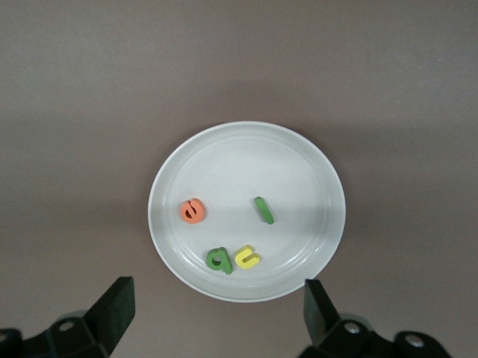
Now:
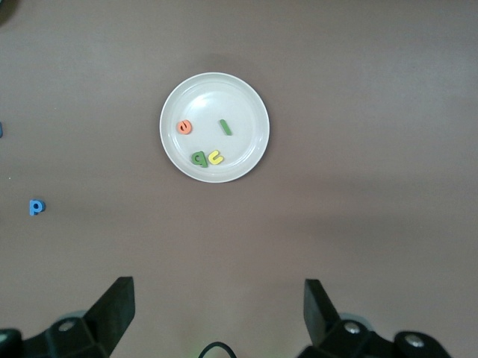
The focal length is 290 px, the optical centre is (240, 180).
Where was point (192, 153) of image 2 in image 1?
[206, 251]
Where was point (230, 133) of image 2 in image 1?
[273, 218]
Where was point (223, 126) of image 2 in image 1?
[260, 208]
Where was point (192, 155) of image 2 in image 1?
[207, 254]
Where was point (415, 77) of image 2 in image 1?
out of view
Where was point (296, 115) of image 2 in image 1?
[390, 184]
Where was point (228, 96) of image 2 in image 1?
[271, 157]
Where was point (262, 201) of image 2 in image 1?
hidden
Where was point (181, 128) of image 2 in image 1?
[187, 214]
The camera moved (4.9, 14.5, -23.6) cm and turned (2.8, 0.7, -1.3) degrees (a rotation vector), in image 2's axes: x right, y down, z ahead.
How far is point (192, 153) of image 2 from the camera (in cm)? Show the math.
Same point in image 1: (206, 251)
Lens distortion: small
With the camera's turn undone = (206, 251) rotated by (-2.8, -0.7, 1.3) degrees = (200, 265)
Parallax in y = 265 - 153 = 112 px
Pixels from centre = 265 - 180 = 85 px
Depth = (focal length * move down - pixels from centre * move ahead) / parallax = (290 * 14.5 - 85 * (-23.6)) / 112 = (4205 - (-2006)) / 112 = 6211 / 112 = 55.5 cm
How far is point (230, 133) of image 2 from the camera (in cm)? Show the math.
Same point in image 1: (273, 218)
Lens distortion: small
With the camera's turn undone = (273, 218) rotated by (-2.8, -0.7, 1.3) degrees = (269, 233)
Parallax in y = 233 - 133 = 100 px
Pixels from centre = 233 - 180 = 53 px
Depth = (focal length * move down - pixels from centre * move ahead) / parallax = (290 * 14.5 - 53 * (-23.6)) / 100 = (4205 - (-1250.8)) / 100 = 5455.8 / 100 = 54.6 cm
